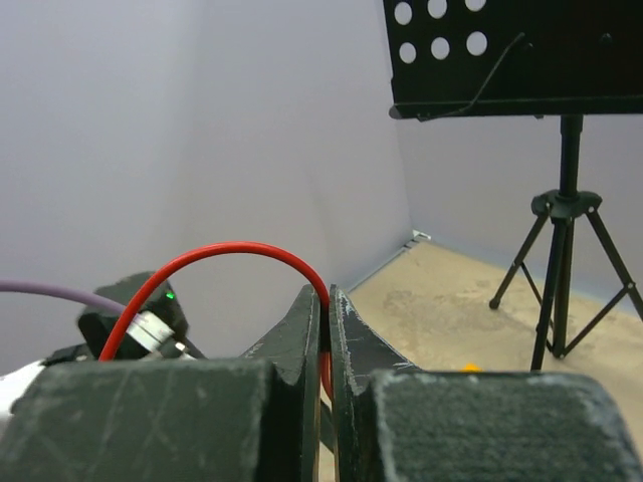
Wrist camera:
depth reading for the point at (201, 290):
75.3 centimetres
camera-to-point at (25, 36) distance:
50.3 centimetres
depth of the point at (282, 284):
86.7 centimetres
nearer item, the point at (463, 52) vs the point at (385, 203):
the point at (463, 52)
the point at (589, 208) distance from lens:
47.7 centimetres
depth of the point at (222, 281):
77.6 centimetres
